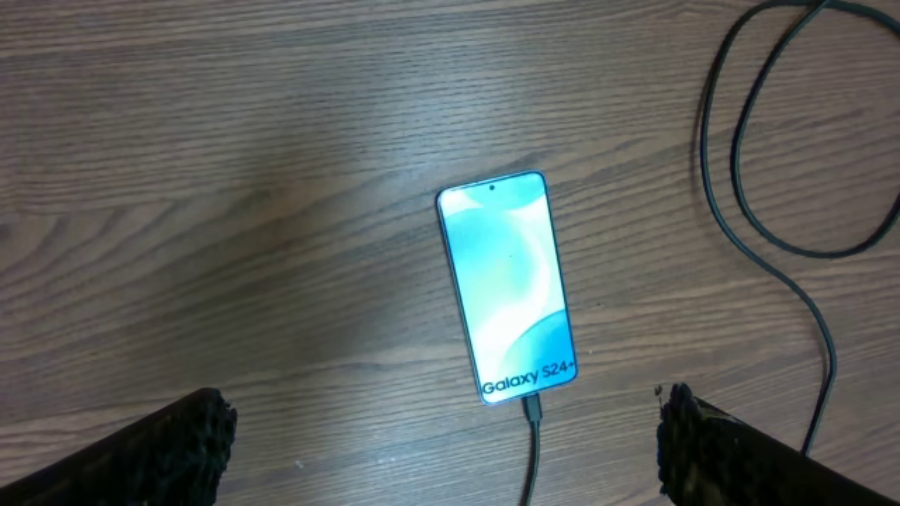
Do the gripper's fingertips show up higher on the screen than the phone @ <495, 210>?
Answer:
No.
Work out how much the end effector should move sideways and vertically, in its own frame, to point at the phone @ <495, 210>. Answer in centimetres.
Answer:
Shift 3.0 centimetres to the right and 3.6 centimetres down.
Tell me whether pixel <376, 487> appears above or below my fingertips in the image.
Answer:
In the image, pixel <376, 487> is below the fingertips.
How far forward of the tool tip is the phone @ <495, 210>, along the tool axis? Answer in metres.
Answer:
0.217 metres in the pointing direction.
